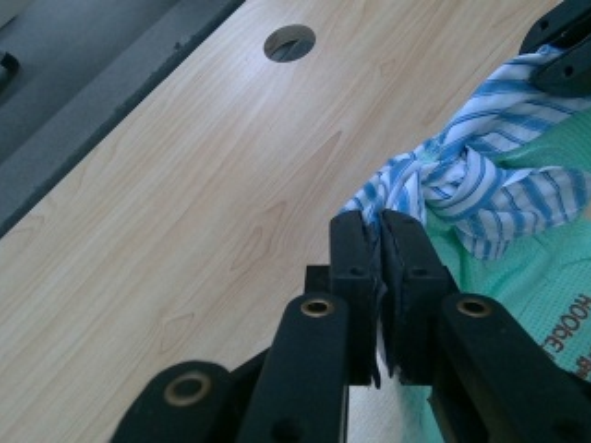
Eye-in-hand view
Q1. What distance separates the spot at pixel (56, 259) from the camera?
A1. 12.7 inches

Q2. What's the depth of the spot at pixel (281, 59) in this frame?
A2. 14.2 inches

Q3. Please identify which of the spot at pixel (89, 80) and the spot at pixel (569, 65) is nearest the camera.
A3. The spot at pixel (569, 65)

